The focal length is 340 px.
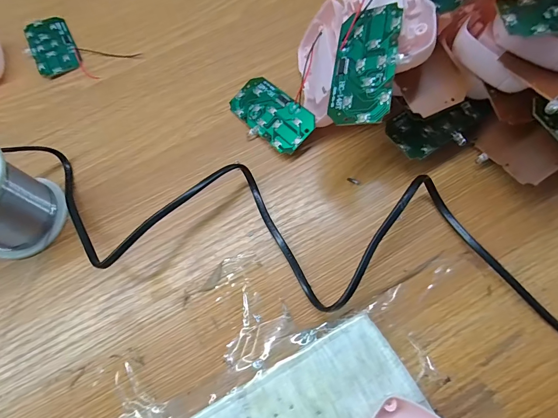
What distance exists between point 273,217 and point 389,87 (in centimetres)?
11.1

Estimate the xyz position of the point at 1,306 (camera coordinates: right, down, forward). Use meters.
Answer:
(-0.187, 0.066, 0.228)

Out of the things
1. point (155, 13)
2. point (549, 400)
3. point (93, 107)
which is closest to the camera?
point (549, 400)

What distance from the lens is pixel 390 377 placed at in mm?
195

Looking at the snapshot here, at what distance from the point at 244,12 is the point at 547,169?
11.04 inches

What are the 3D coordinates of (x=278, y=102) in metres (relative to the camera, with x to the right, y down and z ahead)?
(-0.001, -0.083, 0.264)

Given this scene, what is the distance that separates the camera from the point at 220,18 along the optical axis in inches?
12.67

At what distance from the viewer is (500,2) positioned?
182 mm

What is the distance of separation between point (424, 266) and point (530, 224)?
80 millimetres

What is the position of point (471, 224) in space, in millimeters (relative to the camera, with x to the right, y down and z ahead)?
(131, 10, 231)

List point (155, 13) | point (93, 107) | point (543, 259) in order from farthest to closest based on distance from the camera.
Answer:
point (155, 13) → point (93, 107) → point (543, 259)

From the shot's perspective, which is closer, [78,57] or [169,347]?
[169,347]

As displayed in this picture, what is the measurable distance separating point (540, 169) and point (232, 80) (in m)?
0.235

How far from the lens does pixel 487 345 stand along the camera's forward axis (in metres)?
0.204

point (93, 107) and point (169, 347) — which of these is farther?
point (93, 107)

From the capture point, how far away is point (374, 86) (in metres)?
0.195

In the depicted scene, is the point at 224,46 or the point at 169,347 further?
the point at 224,46

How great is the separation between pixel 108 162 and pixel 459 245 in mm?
266

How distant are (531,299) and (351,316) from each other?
0.110 metres

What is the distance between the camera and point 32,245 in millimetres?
244

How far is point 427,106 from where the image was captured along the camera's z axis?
211 mm

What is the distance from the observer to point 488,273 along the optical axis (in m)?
0.219

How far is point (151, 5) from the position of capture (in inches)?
13.36
